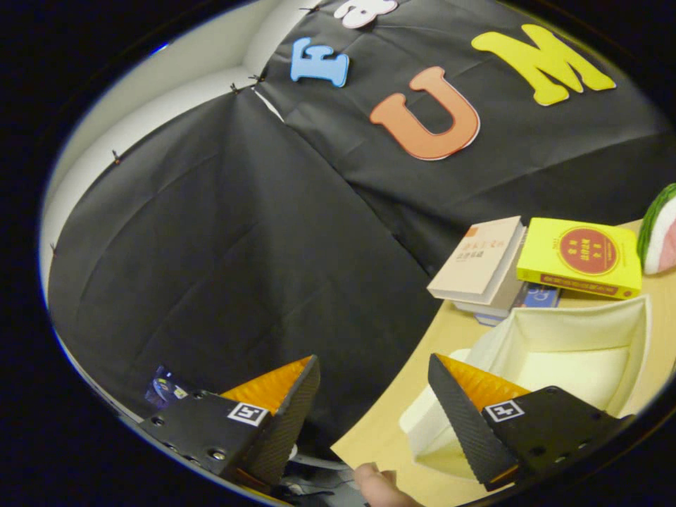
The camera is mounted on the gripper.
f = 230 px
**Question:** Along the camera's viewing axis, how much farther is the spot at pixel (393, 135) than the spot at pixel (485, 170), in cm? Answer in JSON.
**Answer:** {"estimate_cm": 13.8}

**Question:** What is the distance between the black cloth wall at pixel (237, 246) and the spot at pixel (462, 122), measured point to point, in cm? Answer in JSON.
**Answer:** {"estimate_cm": 89.3}

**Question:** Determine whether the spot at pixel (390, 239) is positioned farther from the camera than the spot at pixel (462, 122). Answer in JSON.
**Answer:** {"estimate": true}

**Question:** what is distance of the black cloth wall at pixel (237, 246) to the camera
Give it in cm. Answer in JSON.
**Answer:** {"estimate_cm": 80.6}

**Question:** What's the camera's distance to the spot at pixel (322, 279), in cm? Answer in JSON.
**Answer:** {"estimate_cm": 87.6}

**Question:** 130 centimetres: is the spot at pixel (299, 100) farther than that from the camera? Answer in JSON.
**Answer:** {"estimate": false}

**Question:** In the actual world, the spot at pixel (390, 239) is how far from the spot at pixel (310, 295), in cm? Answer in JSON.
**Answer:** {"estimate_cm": 41.6}

